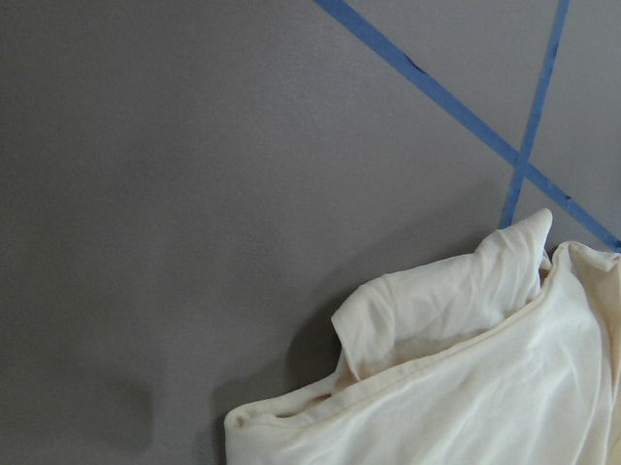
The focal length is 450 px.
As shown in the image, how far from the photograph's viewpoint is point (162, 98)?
0.516 feet

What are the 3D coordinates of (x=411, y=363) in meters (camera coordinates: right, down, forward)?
(0.042, 0.053, 0.187)

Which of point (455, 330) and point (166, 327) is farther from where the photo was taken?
point (455, 330)

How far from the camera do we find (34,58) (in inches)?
5.44

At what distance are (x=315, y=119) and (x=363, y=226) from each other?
0.167ft

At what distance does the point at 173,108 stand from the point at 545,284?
215 mm

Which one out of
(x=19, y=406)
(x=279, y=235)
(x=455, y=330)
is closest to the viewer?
(x=19, y=406)

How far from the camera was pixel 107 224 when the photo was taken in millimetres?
149

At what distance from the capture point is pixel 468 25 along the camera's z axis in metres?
0.240

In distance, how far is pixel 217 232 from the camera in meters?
0.168

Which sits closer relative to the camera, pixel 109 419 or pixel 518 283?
pixel 109 419

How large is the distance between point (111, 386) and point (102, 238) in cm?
4.9

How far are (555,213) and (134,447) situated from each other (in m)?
0.265

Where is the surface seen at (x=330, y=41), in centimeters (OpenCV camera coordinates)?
(0.8, -8.3, 19.3)

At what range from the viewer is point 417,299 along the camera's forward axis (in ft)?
0.630

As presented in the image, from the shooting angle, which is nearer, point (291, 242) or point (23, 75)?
point (23, 75)

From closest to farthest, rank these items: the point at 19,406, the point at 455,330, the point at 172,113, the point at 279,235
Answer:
the point at 19,406, the point at 172,113, the point at 279,235, the point at 455,330

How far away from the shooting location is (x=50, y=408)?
0.459 ft

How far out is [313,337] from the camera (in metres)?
0.188

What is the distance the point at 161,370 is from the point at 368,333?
0.078 meters

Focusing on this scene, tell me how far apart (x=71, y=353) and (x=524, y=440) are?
224 mm

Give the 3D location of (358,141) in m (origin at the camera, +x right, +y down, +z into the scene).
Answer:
(0.021, -0.042, 0.200)

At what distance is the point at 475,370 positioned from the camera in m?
0.210
